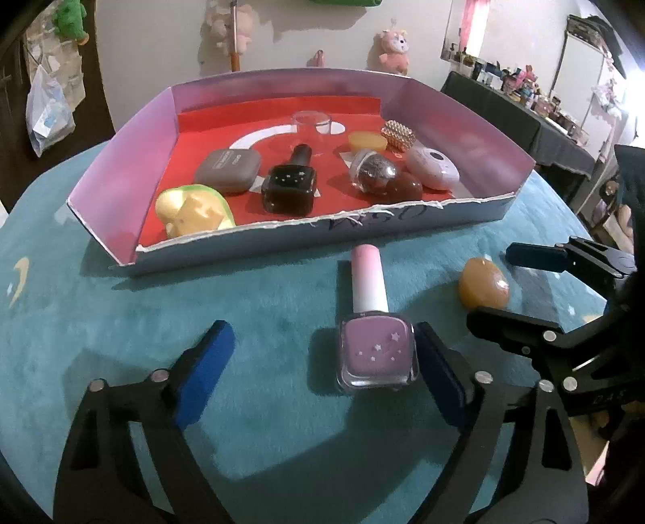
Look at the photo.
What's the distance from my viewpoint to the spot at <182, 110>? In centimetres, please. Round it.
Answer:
about 22 centimetres
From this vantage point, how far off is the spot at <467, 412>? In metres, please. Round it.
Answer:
about 0.06 metres
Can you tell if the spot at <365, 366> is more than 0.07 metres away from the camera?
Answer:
yep
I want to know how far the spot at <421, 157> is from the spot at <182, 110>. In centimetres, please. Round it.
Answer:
about 27 centimetres
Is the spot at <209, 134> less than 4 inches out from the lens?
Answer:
nope
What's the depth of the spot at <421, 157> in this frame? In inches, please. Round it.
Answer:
about 7 inches
